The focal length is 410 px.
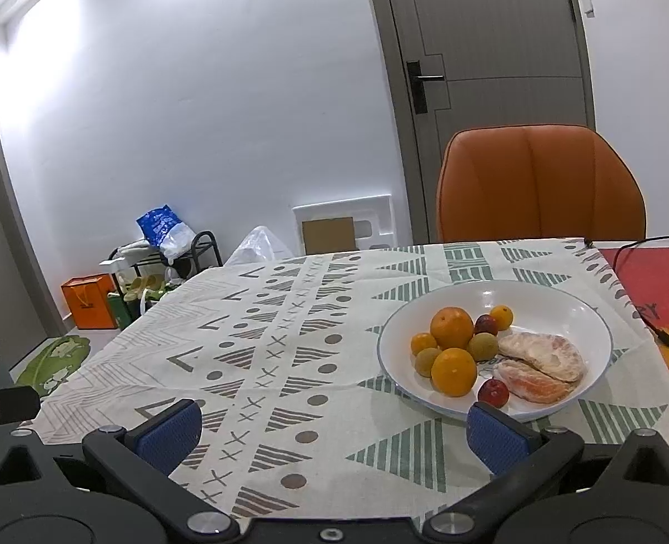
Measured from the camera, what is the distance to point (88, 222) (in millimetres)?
2292

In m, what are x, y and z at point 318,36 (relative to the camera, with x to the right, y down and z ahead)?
(-0.070, -1.041, 1.624)

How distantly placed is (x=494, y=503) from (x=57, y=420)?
0.49 meters

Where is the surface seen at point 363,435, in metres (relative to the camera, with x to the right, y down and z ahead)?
(0.023, 0.127, 0.307)

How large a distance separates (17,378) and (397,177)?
2520 mm

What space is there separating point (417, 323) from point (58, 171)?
2.69 m

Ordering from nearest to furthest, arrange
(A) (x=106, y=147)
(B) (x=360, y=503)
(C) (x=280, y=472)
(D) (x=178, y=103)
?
(B) (x=360, y=503) < (C) (x=280, y=472) < (D) (x=178, y=103) < (A) (x=106, y=147)

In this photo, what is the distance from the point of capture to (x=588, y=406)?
0.901ft

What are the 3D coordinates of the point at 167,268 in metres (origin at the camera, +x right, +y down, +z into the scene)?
(-0.892, -0.027, 2.099)

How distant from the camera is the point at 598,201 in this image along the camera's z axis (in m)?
0.76

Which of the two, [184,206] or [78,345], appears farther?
[78,345]

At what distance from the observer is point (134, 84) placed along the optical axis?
6.167 ft

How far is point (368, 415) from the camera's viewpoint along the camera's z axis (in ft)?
1.07

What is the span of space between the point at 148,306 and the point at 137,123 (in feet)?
3.25

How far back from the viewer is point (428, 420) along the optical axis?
1.010 ft

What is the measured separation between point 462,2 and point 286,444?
5.895ft

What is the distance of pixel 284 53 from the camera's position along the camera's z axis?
1.68 metres

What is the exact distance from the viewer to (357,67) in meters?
1.65

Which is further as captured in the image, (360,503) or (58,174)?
(58,174)

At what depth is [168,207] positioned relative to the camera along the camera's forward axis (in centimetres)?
210.0

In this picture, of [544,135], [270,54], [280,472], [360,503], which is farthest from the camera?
[270,54]

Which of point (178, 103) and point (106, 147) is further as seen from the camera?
point (106, 147)

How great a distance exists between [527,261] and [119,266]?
2.12 metres
